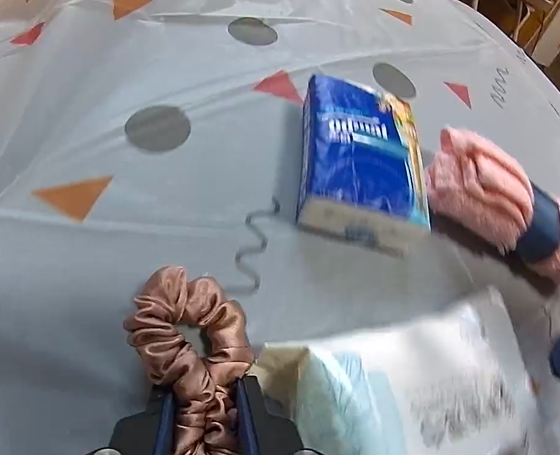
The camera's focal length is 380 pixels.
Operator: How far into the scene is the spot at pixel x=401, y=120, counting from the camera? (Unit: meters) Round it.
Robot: 0.17 meters
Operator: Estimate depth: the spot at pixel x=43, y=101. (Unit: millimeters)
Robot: 156 millimeters
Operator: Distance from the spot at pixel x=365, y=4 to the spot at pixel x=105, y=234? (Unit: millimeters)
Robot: 288 millimeters
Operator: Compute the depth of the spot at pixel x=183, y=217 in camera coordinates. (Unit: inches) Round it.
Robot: 6 inches
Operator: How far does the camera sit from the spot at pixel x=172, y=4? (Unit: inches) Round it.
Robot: 8 inches
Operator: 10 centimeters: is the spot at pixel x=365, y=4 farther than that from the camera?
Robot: Yes
